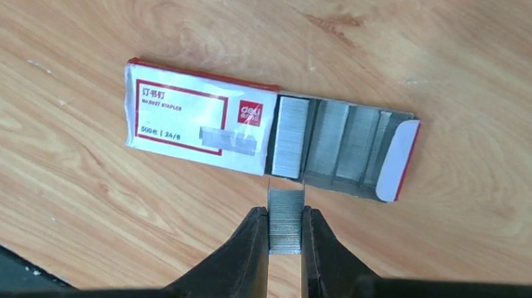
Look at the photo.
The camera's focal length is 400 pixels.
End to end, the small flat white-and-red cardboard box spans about 12.7 cm.
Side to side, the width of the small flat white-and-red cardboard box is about 4.0 cm.
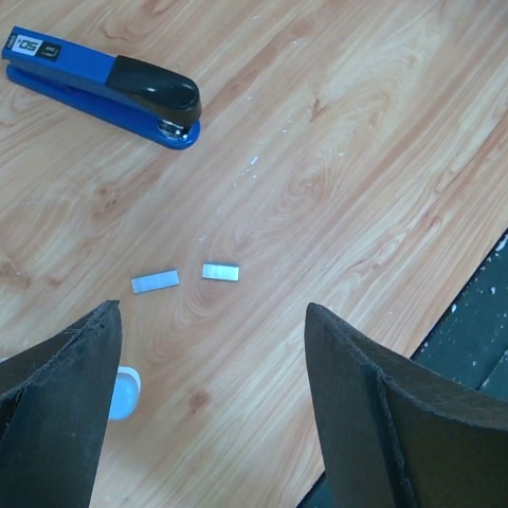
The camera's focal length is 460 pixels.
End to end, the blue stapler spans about 14.7 cm.
